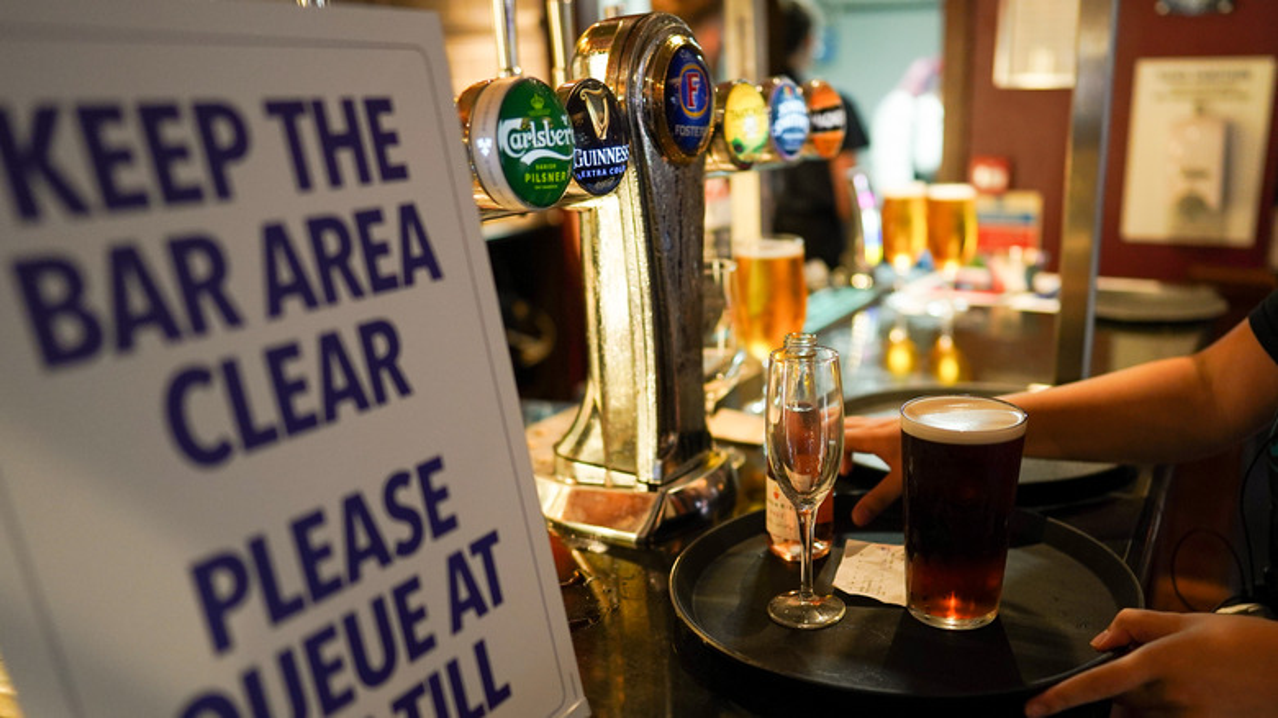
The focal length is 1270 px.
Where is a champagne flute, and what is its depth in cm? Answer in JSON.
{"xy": [803, 459], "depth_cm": 90.3}
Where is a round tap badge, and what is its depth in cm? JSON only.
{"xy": [533, 145], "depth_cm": 86.7}
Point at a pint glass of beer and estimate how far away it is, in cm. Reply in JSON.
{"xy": [959, 505], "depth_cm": 86.8}
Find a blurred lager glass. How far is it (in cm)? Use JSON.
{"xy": [769, 292], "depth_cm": 132.2}
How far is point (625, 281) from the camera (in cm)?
104.5
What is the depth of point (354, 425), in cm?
70.2
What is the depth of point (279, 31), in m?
0.68
